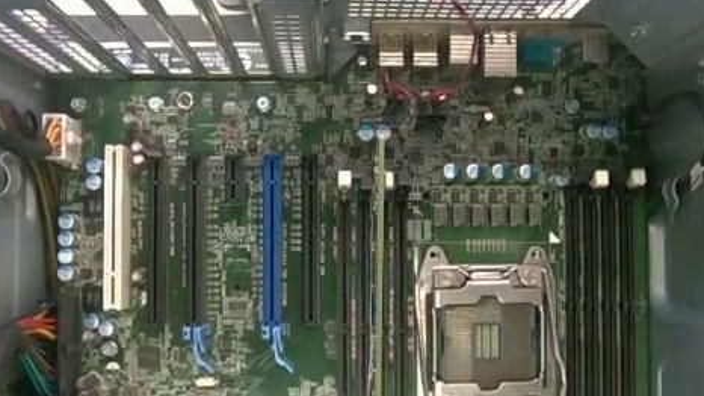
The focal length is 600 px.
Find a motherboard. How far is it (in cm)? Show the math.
Position in the image: (237, 212)
Edges: (85, 311), (646, 293)
Span in the image = √((646 − 85)² + (311 − 293)²) = 561 px
Actual span ≈ 30.4 cm
Distance = focal length × actual span ÷ span in the image = 600 × 30.4 ÷ 561 = 32.5 cm
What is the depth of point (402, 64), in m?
0.311
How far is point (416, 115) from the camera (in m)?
0.326
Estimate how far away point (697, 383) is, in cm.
28.6
